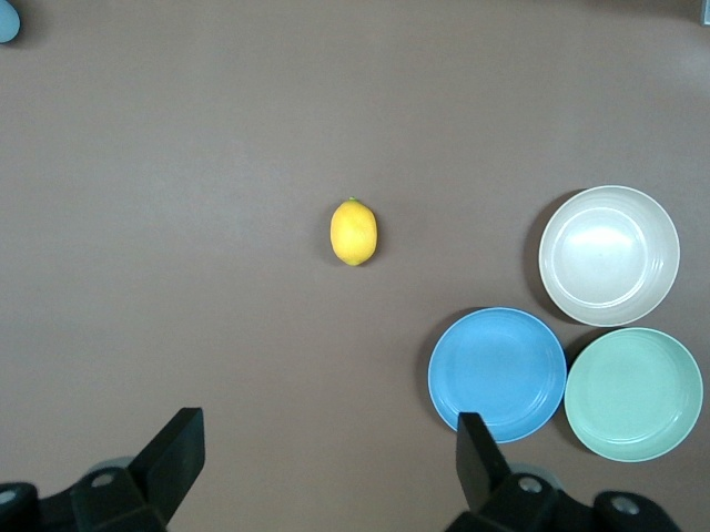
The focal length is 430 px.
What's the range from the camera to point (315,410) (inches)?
25.2 inches
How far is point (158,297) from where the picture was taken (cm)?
63.0 centimeters
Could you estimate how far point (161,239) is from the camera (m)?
0.624 meters
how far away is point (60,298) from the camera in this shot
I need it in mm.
631 millimeters
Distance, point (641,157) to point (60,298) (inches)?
34.4 inches
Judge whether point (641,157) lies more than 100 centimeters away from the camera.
no
